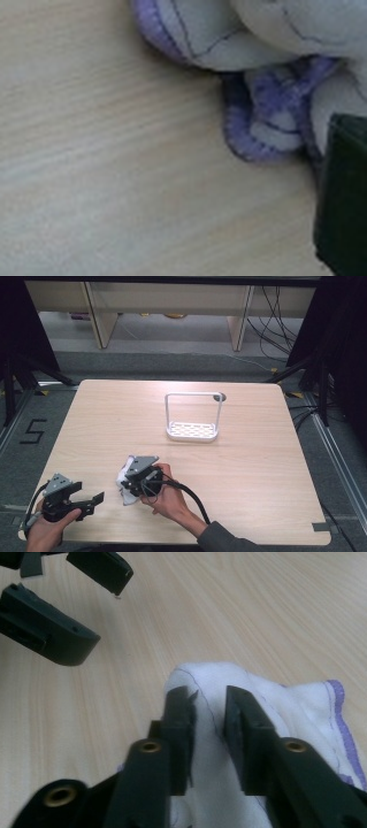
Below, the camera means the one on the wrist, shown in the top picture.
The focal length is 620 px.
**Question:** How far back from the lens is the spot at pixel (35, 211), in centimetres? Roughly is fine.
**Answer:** 14 centimetres.

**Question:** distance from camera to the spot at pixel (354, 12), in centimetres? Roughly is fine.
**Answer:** 14 centimetres.

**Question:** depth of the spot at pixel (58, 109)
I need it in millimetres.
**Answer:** 161 millimetres.

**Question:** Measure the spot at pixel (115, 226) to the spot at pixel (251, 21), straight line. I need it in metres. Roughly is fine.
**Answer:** 0.06 metres.

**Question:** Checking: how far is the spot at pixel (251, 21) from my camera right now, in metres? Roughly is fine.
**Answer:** 0.15 metres.

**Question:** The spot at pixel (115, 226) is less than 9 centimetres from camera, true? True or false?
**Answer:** False.

